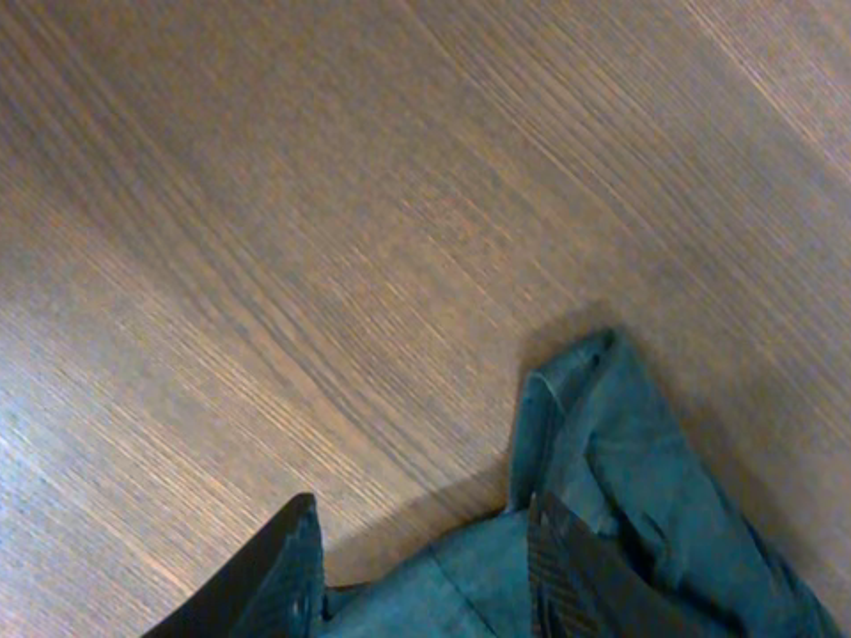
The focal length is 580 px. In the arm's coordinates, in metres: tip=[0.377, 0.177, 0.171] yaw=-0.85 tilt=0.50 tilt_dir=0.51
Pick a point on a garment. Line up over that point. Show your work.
Garment: at (601, 459)
Going straight down, the gripper lands at: (382, 402)
Gap right in the image ≈ 0.098 m
Gap up in the image ≈ -0.023 m
Image right, in the arm's axes = (cos(yaw), sin(yaw)) = (cos(-0.85), sin(-0.85)) = (0.660, -0.751)
Image up, in the arm's axes = (-sin(yaw), cos(yaw)) = (0.751, 0.660)
Move = gap right × image right + gap up × image up = 0.098 × (0.660, -0.751) + (-0.023) × (0.751, 0.660) = (0.047, -0.089) m
Goal = tip + move = (0.377, 0.177) + (0.047, -0.089) = (0.424, 0.088) m
Distance to move = √(0.047² + (-0.089)²) = 0.101 m
Lined up already (within 0.02 m)? 0.101 ≥ 0.02, so no
